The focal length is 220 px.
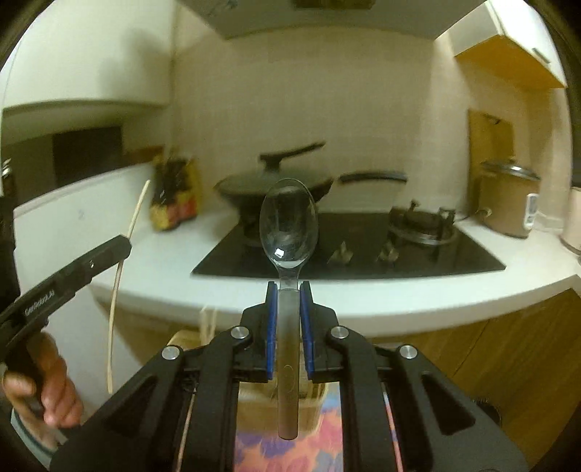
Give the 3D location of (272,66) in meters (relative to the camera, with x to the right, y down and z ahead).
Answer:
(-0.064, -0.644, 0.669)

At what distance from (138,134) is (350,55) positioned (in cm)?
98.8

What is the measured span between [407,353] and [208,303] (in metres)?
0.352

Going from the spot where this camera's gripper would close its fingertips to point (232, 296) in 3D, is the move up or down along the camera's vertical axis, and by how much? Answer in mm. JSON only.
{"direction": "down", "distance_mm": 69}

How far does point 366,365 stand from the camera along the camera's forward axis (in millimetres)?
62

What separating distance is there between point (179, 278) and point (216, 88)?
74.9 centimetres

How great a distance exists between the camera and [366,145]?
0.751m

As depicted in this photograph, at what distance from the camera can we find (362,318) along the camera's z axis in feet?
1.024

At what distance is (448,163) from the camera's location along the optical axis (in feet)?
2.339

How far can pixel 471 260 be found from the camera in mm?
391

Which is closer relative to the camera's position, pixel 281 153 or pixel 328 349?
pixel 328 349

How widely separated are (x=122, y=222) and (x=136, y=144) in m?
0.502

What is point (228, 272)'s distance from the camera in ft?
1.463

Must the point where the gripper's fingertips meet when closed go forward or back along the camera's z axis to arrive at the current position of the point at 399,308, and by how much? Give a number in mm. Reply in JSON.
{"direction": "forward", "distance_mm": 180}

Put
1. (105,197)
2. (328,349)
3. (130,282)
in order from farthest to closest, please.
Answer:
(105,197) > (130,282) > (328,349)

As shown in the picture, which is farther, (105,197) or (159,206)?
(159,206)

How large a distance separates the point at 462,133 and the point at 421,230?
0.563 metres

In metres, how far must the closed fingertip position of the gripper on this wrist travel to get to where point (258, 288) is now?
0.277

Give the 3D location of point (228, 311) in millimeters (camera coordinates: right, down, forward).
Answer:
(-100, 123, 342)

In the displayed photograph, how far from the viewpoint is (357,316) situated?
0.312 metres

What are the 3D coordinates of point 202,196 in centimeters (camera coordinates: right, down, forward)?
(-38.3, -17.2, 91.3)

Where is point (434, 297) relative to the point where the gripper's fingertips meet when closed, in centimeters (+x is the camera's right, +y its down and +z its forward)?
(24.8, 6.9, 18.7)

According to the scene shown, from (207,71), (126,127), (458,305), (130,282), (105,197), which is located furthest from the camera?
(126,127)

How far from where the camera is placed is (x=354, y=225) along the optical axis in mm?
637

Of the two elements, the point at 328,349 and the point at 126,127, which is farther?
the point at 126,127

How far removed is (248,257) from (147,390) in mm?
454

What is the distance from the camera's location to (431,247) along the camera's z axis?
472 mm
